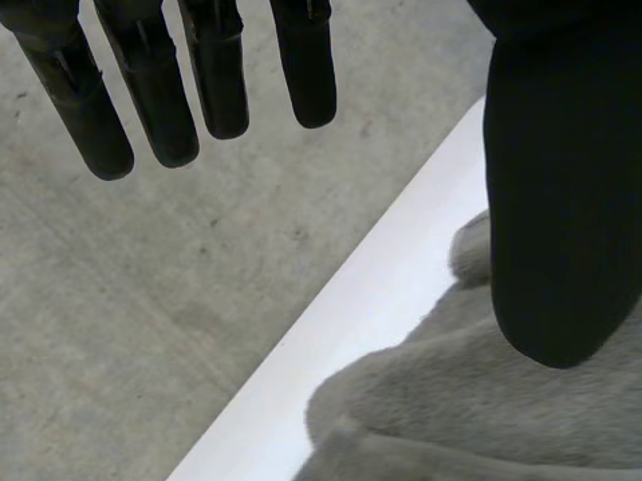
Along the viewing direction, how far away is the spot at pixel x=311, y=134? Use millimetres. A rough figure will do.
=> 767
i need the depth for the spot at pixel x=446, y=158
Use millimetres. A rough figure will do.
=> 795
Which is nearest the camera out of the spot at pixel x=480, y=24 and the spot at pixel x=241, y=256?
=> spot at pixel x=241, y=256
What distance separates the spot at pixel x=243, y=146 from the camera? Use millimetres. A rough figure will do.
=> 715
the spot at pixel x=94, y=205 further from lens than the spot at pixel x=396, y=48
(Y/N)
=> N
Distance from the spot at pixel x=446, y=158 to the spot at pixel x=241, y=256? Use millimetres. A rough figure will do.
=> 342
